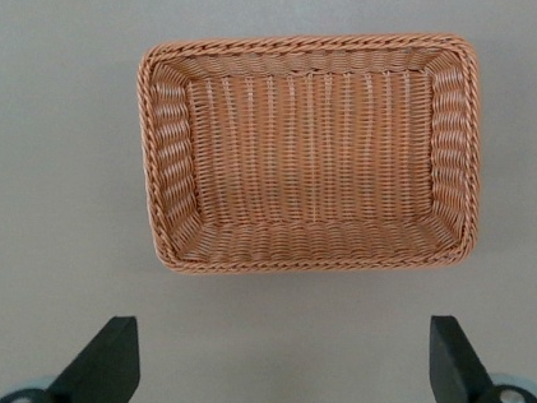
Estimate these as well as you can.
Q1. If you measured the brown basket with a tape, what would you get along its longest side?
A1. around 339 mm

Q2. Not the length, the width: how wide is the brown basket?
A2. around 237 mm

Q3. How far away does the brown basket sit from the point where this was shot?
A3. around 565 mm

